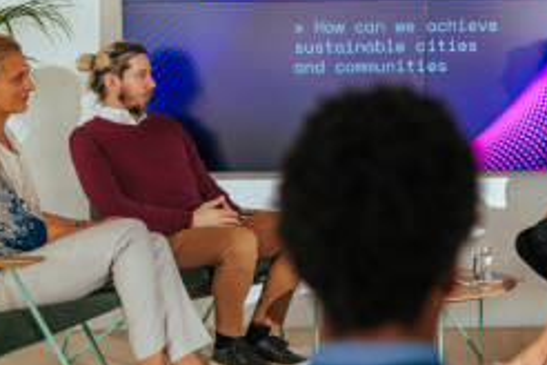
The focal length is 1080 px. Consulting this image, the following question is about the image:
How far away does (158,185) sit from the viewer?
476 centimetres

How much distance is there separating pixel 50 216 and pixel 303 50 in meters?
1.69

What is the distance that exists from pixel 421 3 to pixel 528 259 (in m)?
1.54

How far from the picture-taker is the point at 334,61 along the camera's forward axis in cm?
551

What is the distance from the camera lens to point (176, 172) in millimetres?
4822

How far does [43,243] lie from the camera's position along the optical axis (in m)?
4.05

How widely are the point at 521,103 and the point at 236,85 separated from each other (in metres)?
1.45

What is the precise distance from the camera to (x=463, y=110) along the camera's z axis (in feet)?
17.8

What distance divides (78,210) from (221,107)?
3.18ft

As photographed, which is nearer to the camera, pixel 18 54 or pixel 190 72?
pixel 18 54

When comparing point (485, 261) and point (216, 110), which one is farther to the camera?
point (216, 110)

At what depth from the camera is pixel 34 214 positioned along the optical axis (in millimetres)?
4053

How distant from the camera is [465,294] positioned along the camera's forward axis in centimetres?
389

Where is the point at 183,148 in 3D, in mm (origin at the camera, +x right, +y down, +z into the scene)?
(-394, -156, 4914)

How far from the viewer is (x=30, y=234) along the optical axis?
3.98 meters

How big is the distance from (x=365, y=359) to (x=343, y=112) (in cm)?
24

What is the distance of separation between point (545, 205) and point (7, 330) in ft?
9.26

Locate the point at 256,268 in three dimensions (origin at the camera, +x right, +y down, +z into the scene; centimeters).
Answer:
(-7, 36, 471)

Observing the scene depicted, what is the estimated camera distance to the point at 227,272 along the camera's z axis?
438cm

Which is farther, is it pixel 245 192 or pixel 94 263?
pixel 245 192

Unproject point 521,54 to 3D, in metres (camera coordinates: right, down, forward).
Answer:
(1.25, -0.65, 5.35)
